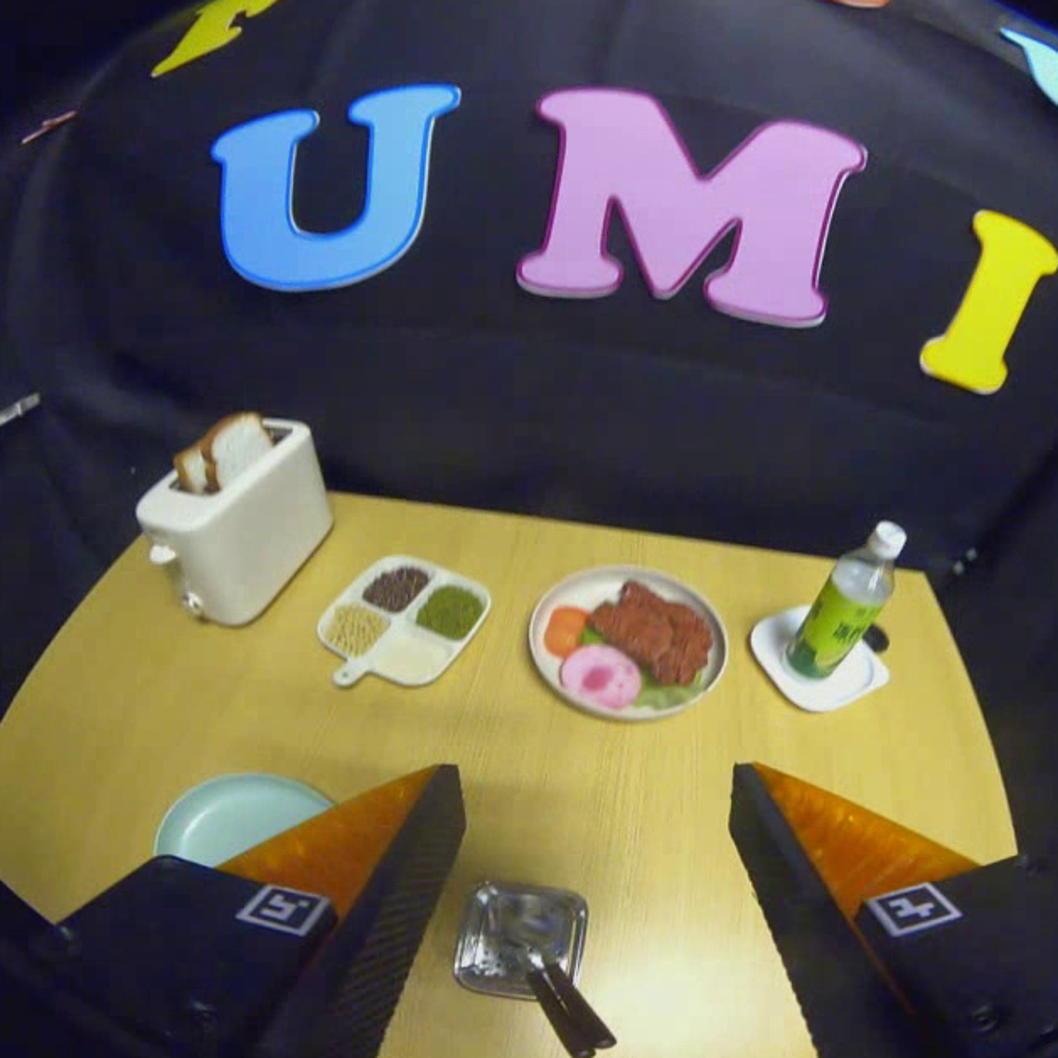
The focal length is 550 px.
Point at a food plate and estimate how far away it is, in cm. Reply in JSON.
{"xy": [620, 693], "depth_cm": 50.6}
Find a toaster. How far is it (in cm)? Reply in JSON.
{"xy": [231, 541], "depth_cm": 46.9}
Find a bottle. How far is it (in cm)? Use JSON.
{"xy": [860, 583], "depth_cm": 45.5}
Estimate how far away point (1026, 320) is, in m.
0.498
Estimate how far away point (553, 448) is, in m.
0.706
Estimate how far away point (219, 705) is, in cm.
44.6
